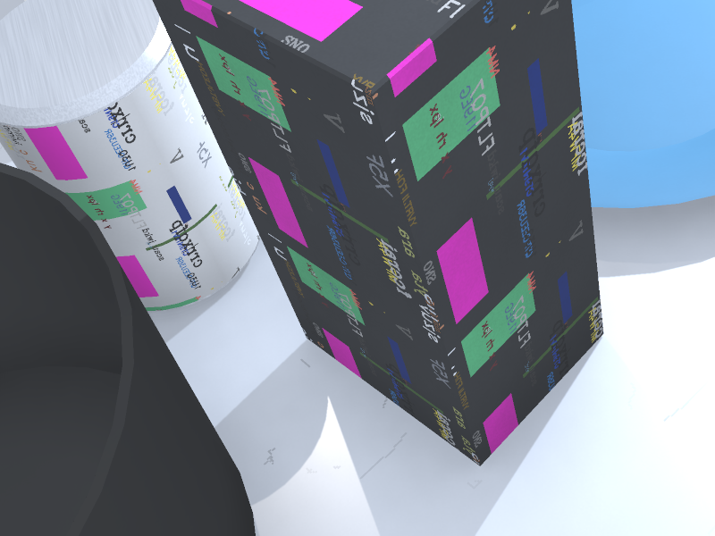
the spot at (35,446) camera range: 0.404 m
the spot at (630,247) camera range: 0.404 m
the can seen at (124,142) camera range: 0.365 m
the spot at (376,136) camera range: 0.249 m
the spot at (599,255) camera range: 0.405 m
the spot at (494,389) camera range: 0.344 m
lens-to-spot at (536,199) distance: 0.307 m
